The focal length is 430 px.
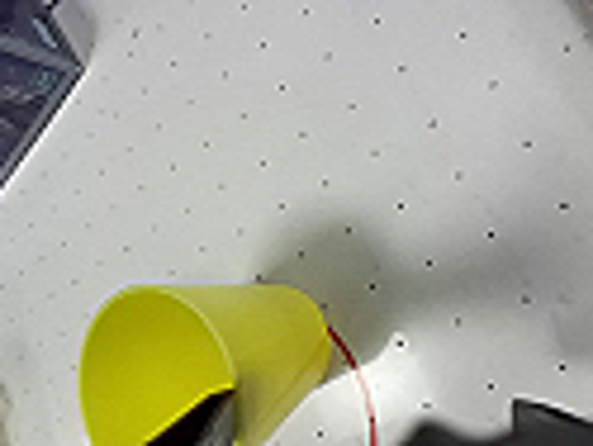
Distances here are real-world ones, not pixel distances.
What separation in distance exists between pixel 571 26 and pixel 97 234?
0.26 m

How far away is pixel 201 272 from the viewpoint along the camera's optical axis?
224 millimetres

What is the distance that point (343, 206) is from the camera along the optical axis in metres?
0.19

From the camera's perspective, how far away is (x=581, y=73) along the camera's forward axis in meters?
0.14

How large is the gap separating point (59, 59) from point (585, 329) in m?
0.30

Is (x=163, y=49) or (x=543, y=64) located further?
(x=163, y=49)

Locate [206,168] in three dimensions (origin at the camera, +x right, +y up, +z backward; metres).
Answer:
(-0.047, 0.028, -0.224)

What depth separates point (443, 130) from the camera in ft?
0.55

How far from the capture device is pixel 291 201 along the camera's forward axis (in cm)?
20.0

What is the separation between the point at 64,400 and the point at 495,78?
0.30m

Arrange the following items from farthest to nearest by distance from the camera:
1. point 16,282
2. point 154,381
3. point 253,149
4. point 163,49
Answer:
point 16,282 > point 163,49 > point 253,149 > point 154,381

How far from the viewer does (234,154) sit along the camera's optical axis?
216 millimetres

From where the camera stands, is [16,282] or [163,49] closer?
[163,49]

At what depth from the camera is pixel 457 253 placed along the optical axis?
0.16 m

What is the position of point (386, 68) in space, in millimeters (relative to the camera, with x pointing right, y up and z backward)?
(38, 65, -179)

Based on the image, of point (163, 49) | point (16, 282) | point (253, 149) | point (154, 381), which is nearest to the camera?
point (154, 381)

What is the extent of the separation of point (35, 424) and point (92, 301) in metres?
0.10

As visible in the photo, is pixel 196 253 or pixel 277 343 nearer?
pixel 277 343

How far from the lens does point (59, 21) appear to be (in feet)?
0.94

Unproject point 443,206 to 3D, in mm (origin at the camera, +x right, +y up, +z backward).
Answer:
(58, 7, -167)

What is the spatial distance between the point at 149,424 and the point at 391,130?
148 millimetres

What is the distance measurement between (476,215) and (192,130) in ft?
0.49

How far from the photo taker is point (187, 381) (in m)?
0.18
